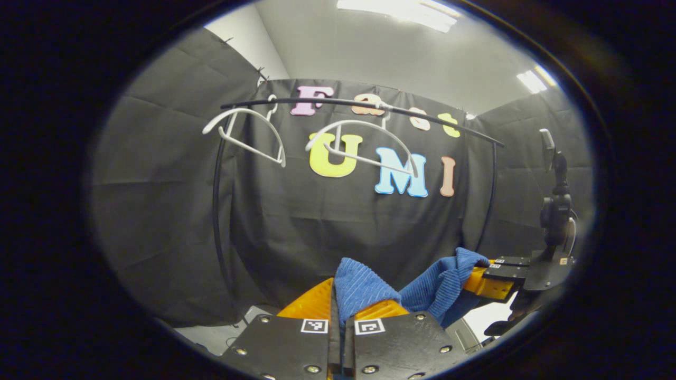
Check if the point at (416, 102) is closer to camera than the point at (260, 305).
No
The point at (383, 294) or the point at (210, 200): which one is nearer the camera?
The point at (383, 294)
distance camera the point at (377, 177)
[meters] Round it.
0.94 meters
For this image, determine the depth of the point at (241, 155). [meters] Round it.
0.94 meters
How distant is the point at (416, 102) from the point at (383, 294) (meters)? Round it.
1.46 meters
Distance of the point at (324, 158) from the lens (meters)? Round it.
1.00 meters
